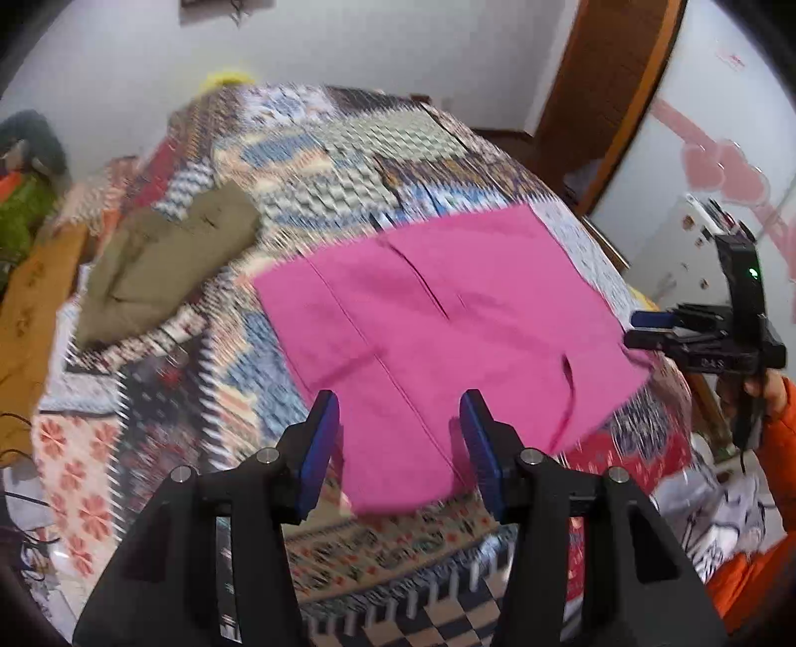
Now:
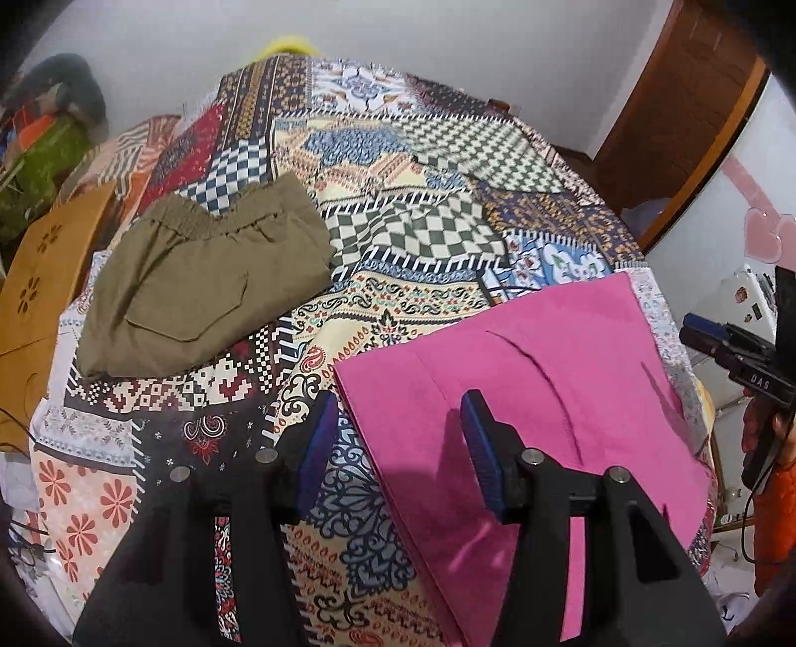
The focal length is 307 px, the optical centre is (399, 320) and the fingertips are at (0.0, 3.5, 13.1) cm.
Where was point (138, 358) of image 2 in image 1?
[122, 324]
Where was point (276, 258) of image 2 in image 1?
[217, 233]
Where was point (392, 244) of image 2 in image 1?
[302, 209]
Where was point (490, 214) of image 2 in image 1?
[390, 178]
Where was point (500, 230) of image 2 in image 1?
[396, 187]
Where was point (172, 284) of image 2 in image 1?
[145, 269]
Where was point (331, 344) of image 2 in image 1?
[252, 270]
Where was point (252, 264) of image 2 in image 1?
[201, 241]
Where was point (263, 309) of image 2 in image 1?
[209, 265]
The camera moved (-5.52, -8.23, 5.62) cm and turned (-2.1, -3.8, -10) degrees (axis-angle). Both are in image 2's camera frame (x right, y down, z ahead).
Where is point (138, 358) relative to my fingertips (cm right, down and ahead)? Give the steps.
Same point in image 1: (122, 324)
Lens distortion: too large to triangulate
Depth ≈ 17.4 cm
Right of the camera ≈ -20.6 cm
Down from the camera ≈ 3.0 cm
Offset = (right, down, depth) - fingertips = (-20.6, 3.0, 17.4) - (0.0, 3.5, 13.1) = (-20.6, -0.5, 4.3) cm
Between the fingers? no
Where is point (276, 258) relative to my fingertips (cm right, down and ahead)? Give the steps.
Same point in image 1: (217, 233)
Lens distortion: too large to triangulate
Depth ≈ 22.9 cm
Right of the camera ≈ -9.9 cm
Down from the camera ≈ -5.0 cm
Offset = (right, down, depth) - fingertips = (-9.9, -5.0, 22.9) - (0.0, 3.5, 13.1) = (-9.9, -8.5, 9.8) cm
Between the fingers? no
